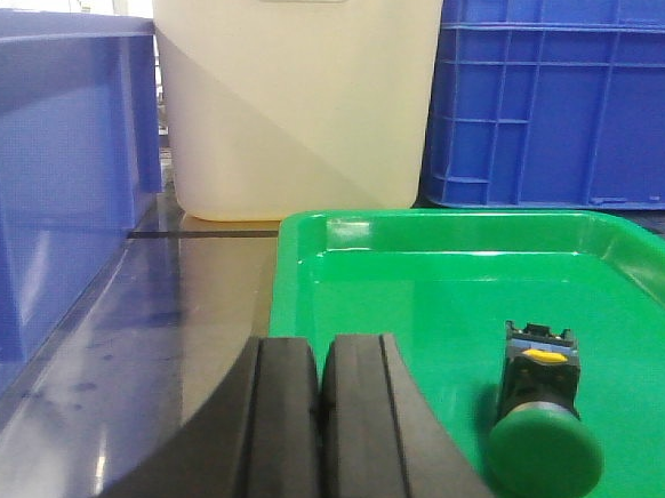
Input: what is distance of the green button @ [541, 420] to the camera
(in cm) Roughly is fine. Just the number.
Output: 20
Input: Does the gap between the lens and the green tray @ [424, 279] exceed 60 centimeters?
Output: No.
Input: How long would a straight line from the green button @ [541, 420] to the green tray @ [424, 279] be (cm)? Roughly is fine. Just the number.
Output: 19
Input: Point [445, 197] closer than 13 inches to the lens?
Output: No.
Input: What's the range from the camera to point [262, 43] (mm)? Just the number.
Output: 427
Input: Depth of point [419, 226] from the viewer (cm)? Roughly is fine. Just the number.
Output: 43
